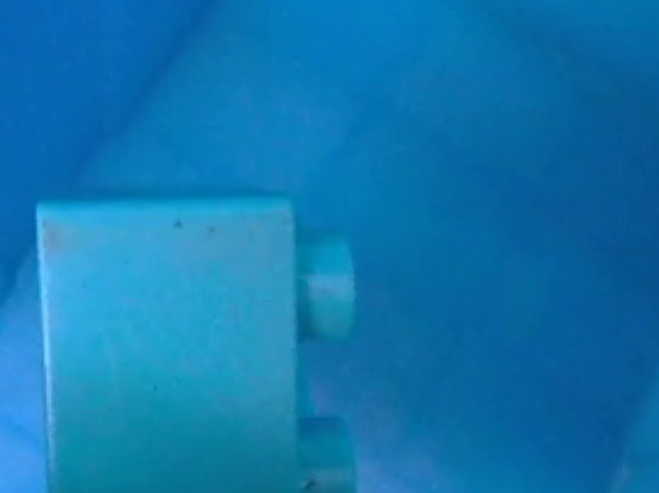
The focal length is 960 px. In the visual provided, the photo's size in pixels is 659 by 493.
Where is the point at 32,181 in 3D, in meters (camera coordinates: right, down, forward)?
(-0.051, -0.011, 0.160)

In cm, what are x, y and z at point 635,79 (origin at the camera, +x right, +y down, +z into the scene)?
(6.6, -3.6, 22.0)

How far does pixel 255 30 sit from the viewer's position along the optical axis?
21.5 cm

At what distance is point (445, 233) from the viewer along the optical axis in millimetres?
214

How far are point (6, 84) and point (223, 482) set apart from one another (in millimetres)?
72

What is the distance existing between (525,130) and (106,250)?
16.9cm

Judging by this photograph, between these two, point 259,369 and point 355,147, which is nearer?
point 259,369

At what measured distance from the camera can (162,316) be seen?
70mm

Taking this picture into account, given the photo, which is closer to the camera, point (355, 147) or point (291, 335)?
point (291, 335)

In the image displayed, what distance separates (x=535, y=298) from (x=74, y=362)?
15.9cm

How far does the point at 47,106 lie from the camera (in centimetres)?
14.4

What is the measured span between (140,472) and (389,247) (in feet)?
0.468

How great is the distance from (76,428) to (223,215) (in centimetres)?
1.9

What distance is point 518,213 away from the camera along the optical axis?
8.63 inches

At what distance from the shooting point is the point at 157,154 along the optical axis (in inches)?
7.97

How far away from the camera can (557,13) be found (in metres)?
0.215

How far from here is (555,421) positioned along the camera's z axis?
0.684 feet

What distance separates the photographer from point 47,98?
143 millimetres

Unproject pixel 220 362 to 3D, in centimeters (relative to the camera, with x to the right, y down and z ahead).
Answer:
(-0.8, 0.9, 7.1)

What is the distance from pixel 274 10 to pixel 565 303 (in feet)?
0.298

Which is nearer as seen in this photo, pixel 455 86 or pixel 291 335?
pixel 291 335
